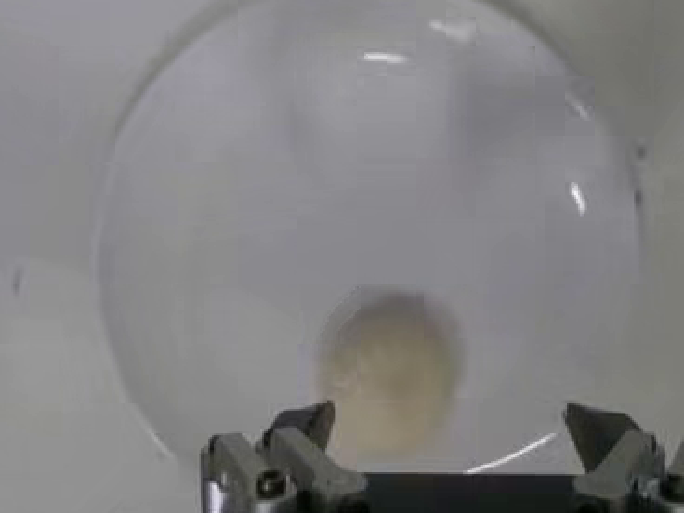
Input: What's the distance between pixel [513, 203] and the plate at pixel [212, 170]? [centimeters] Tell me briefly.
Output: I get 17.8cm.
Input: What's the depth to the plate at pixel [212, 170]? [centimeters] Tell me briefly.
Output: It's 35.2cm away.
Input: What's the length of the vector from pixel [368, 41] to pixel [52, 108]? [centimeters] Tell me briefly.
Output: Somewhere around 17.7cm.
Input: Find out if pixel [368, 41] is farther than 50cm from the camera
Output: No.
